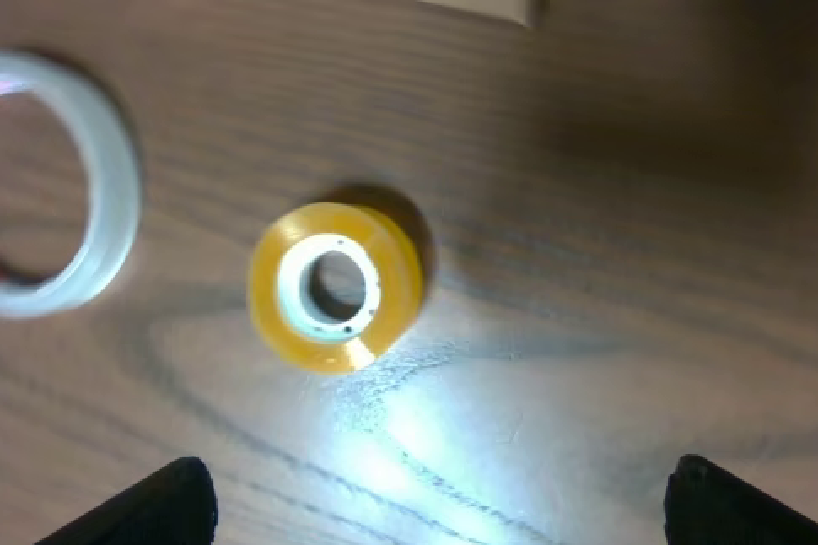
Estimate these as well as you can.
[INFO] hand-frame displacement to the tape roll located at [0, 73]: 157 millimeters to the left; 65 millimeters up; 137 millimeters forward
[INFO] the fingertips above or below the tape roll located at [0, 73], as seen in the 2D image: below
